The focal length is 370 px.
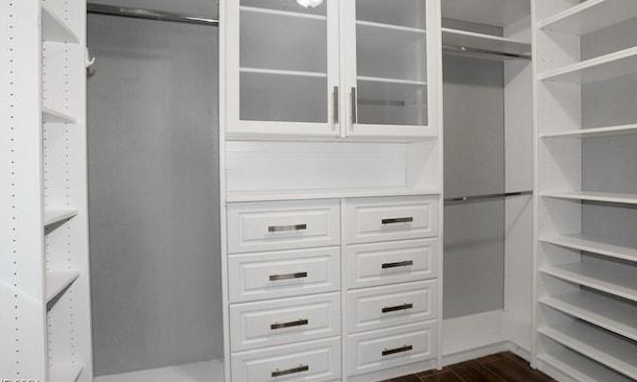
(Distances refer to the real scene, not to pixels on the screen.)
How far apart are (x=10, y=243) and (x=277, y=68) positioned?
1.24 m

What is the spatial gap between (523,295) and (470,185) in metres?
0.83

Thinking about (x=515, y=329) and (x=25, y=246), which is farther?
(x=515, y=329)

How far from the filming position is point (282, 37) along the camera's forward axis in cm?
180

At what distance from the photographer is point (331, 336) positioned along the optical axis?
1839mm

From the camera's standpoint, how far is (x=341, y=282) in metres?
1.85

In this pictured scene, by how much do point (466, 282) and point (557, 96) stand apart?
1289 millimetres

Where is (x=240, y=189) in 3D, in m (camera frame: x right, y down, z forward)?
(-0.42, -0.01, 2.03)

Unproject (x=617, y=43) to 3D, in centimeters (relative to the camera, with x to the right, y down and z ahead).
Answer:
(158, -78, 197)

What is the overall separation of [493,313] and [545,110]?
1.43 metres

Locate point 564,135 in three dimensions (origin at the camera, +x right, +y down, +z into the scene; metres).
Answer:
(1.26, -0.29, 1.92)

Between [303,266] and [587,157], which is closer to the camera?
[303,266]

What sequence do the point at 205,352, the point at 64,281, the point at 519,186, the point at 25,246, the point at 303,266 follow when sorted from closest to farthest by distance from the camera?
the point at 25,246
the point at 64,281
the point at 303,266
the point at 205,352
the point at 519,186

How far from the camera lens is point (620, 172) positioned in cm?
198

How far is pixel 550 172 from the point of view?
2.07 m

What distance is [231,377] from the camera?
1.70 meters

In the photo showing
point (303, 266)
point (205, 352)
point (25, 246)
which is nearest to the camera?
point (25, 246)

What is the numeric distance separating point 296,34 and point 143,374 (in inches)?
75.3

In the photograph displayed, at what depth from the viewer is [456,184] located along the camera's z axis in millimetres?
2497

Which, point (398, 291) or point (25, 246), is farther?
point (398, 291)

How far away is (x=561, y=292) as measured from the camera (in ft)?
6.85

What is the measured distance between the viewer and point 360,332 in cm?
189

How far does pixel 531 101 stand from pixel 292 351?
211 centimetres
